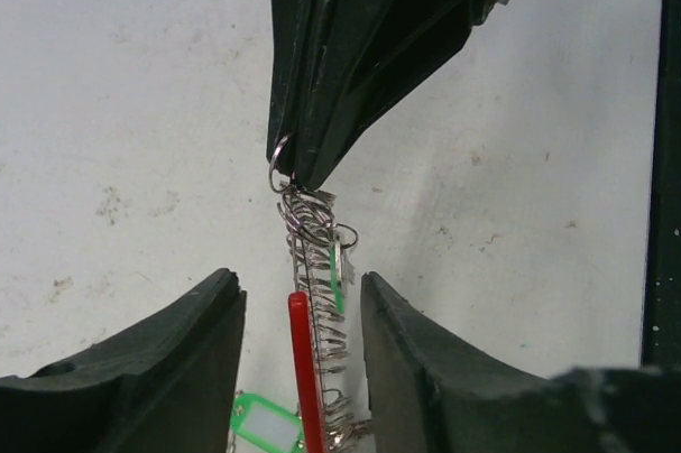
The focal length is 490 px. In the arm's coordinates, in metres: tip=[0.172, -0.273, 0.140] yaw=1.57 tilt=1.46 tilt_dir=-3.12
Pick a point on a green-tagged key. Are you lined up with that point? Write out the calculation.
Green-tagged key: at (266, 425)
Spot straight below the gripper: (362, 388)
Gap right in the picture ~ -0.052 m
Gap up in the picture ~ -0.017 m
Picture right, in the arm's axes = (cos(yaw), sin(yaw)) = (cos(1.57), sin(1.57)) = (0.001, 1.000)
Picture up, in the arm's axes = (-sin(yaw), cos(yaw)) = (-1.000, 0.001)
Move = gap right * picture right + gap up * picture up = -0.052 * (0.001, 1.000) + (-0.017) * (-1.000, 0.001) = (0.017, -0.052) m
Target = tip + move = (0.172, -0.273) + (0.017, -0.052) = (0.189, -0.325) m
Length of the move = sqrt(0.017**2 + (-0.052)**2) = 0.055 m
Lined up (within 0.02 m)? 0.055 >= 0.02, so no
